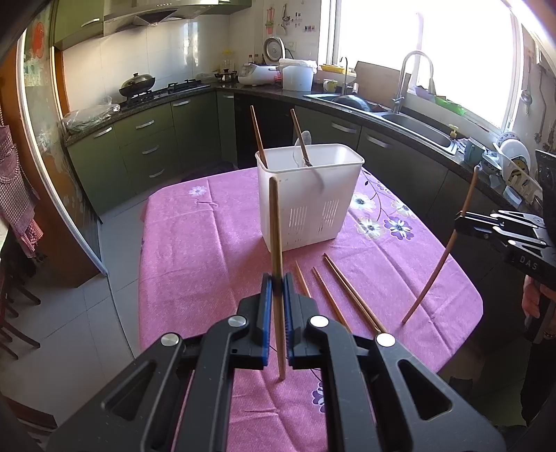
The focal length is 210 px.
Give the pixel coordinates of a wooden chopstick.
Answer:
[275, 226]

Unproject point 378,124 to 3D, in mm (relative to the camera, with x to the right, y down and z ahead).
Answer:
(410, -414, 720)

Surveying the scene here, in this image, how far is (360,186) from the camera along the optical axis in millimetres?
511

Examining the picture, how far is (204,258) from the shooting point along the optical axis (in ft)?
1.124

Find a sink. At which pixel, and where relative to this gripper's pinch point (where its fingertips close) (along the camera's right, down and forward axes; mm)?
(417, 122), offset (772, -614, 748)

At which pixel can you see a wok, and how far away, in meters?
(137, 83), 1.095 meters

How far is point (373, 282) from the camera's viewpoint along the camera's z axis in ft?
1.034

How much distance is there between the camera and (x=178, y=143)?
154.0 centimetres

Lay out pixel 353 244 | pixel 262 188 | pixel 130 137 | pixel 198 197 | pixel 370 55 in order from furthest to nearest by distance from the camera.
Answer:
1. pixel 130 137
2. pixel 370 55
3. pixel 198 197
4. pixel 353 244
5. pixel 262 188

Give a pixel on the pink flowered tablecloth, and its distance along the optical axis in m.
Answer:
(194, 250), 0.354 m

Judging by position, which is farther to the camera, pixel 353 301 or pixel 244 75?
pixel 244 75

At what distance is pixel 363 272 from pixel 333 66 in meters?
1.534

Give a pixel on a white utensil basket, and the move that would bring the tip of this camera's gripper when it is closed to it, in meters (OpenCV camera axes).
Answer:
[309, 195], offset (0.044, -0.078, 0.150)

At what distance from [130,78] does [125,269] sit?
1665 mm

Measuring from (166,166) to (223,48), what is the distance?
1.439 metres

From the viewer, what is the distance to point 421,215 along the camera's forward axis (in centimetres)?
75.0

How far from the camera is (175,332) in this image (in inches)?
9.80

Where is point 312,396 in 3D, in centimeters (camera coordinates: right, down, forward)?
(4.4, 20.4, 19.7)

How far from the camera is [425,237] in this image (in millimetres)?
389

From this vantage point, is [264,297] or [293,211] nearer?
[264,297]

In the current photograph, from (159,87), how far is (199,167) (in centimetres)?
94.7

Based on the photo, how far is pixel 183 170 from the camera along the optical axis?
173.8 centimetres
